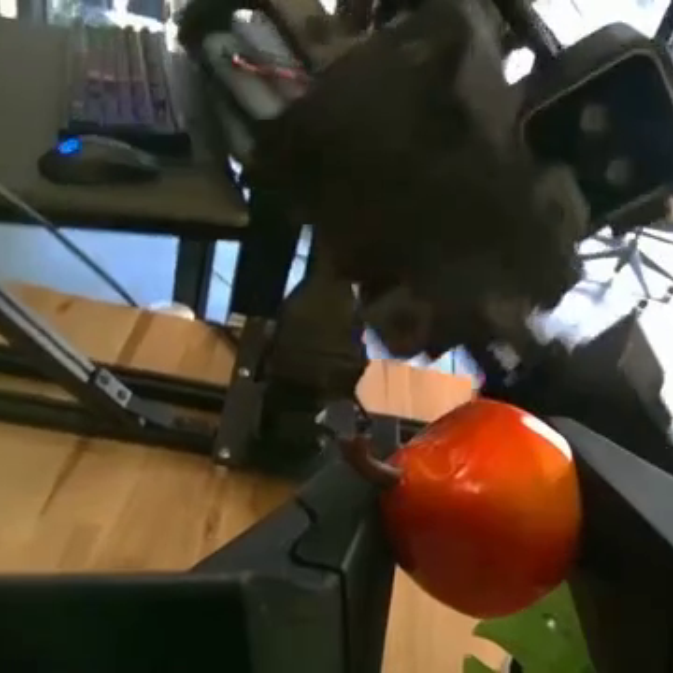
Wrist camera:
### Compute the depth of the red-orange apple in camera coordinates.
7.5 cm

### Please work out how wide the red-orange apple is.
2.7 cm

